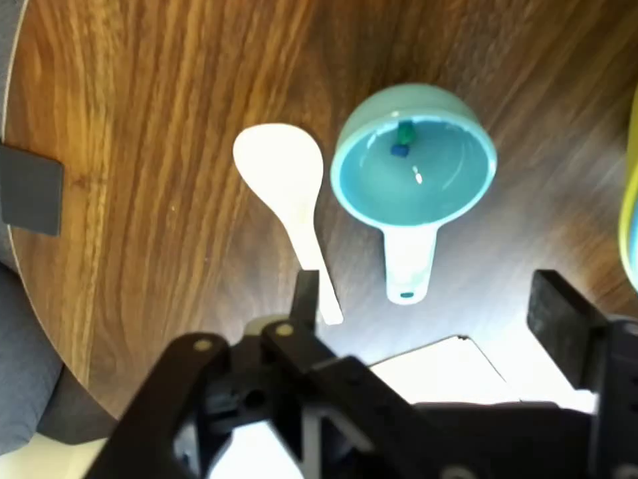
The camera's distance to the blue measuring spoon at x=414, y=179 comes out to 204 millimetres.
The white spoon at x=282, y=172 is at a depth of 215 millimetres.
Relative to the camera, the spot at x=92, y=299 is deeper than the spot at x=454, y=457 by 225 millimetres.
Relative to the camera, the spot at x=200, y=116 sits at a depth of 208 millimetres.
As for the spot at x=589, y=120 and the spot at x=425, y=370, the farther away is the spot at x=425, y=370.
